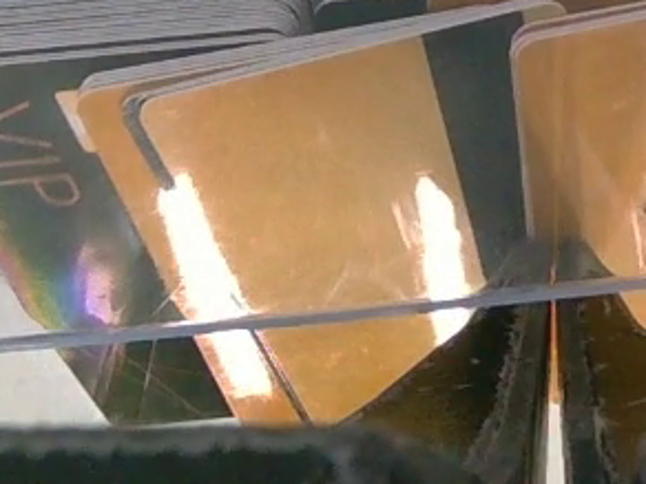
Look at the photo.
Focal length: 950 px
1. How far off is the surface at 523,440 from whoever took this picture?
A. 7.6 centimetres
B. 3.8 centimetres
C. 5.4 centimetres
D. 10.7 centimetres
A. 7.6 centimetres
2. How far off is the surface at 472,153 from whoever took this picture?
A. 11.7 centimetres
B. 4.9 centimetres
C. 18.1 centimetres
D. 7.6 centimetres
A. 11.7 centimetres
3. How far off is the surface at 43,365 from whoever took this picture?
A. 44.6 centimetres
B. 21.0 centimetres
B. 21.0 centimetres
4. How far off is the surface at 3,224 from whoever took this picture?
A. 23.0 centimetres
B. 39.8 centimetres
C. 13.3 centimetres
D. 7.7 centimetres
C. 13.3 centimetres
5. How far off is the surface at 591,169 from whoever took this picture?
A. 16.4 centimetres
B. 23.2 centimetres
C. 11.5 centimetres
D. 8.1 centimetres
C. 11.5 centimetres
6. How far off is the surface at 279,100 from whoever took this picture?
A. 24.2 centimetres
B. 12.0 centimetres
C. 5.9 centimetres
B. 12.0 centimetres
